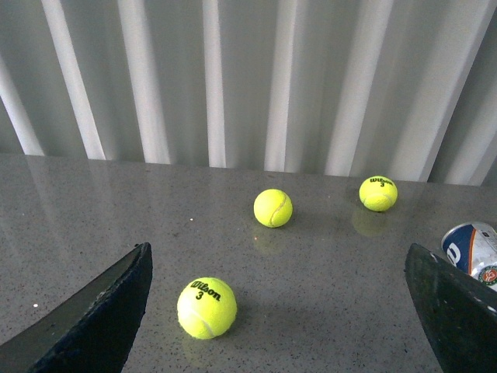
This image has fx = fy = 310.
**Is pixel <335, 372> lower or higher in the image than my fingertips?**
In the image, pixel <335, 372> appears lower than the fingertips.

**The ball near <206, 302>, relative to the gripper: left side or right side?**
Left, judging by the image.

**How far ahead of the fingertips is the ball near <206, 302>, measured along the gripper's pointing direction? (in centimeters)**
Approximately 15.4 cm.

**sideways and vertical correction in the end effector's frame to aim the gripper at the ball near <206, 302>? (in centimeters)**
Move 5.4 cm left and 20.4 cm down.

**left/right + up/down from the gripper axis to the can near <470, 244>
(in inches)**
It's 11.4 in right and 7.8 in down.

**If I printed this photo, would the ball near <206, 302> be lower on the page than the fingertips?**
Yes.

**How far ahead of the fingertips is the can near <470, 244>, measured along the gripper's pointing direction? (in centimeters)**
Looks like 24.3 cm.

